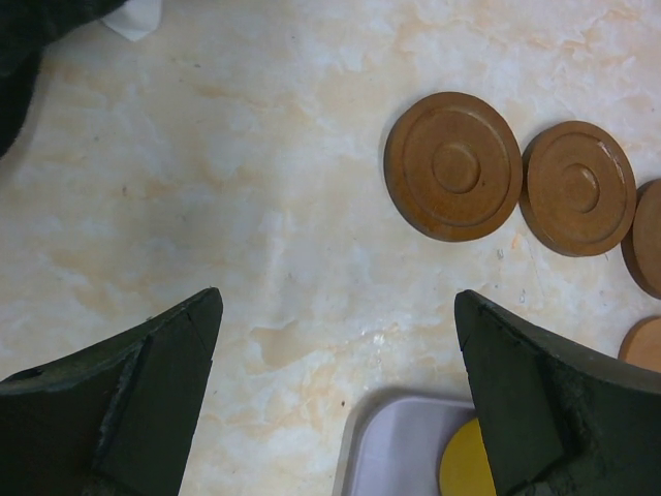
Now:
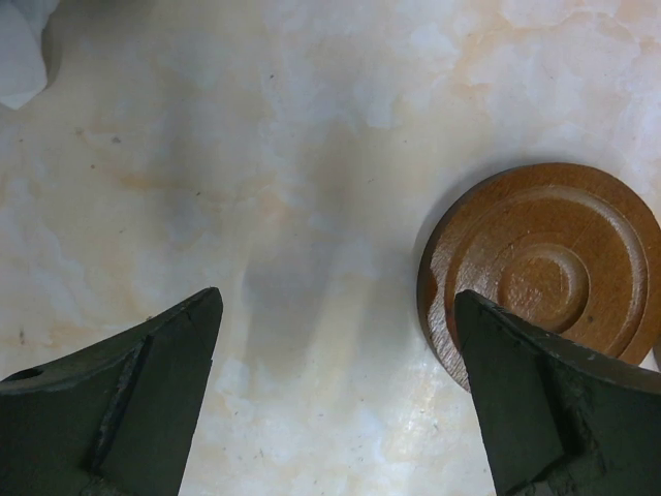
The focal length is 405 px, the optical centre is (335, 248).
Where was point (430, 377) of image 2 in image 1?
[395, 224]
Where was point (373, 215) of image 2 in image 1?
[355, 121]
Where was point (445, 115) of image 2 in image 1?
[391, 66]
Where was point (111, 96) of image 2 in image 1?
[194, 40]
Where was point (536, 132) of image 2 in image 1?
[441, 80]
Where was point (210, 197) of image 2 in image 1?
[256, 104]
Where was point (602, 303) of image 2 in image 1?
[488, 174]
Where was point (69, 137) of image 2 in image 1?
[166, 62]
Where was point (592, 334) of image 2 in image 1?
[485, 192]
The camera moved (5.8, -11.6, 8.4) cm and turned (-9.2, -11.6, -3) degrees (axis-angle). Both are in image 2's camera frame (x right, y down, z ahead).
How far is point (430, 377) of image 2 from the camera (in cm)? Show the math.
In image 1: (395, 224)
Lens distortion: small
Without the rotation = (395, 224) rotated by (9.2, 11.6, 3) degrees = (488, 160)
Parallax in y = 160 − 377 = -217 px
Pixels from centre = 160 − 248 = -88 px
Depth = (focal length × move down − pixels from centre × move ahead) ÷ parallax = (405 × (-11.6) − (-88) × 8.4) ÷ (-217) = (-4698 − (-739.2)) ÷ (-217) = -3958.8 ÷ (-217) = 18.2 cm
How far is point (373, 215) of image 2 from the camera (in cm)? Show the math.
In image 1: (355, 121)
Lens distortion: small
Without the rotation = (355, 121) rotated by (9.2, 11.6, 3) degrees = (453, 43)
Parallax in y = 43 − 215 = -172 px
Pixels from centre = 43 − 248 = -205 px
Depth = (focal length × move down − pixels from centre × move ahead) ÷ parallax = (405 × (-11.6) − (-205) × 8.4) ÷ (-172) = (-4698 − (-1722)) ÷ (-172) = -2976 ÷ (-172) = 17.3 cm
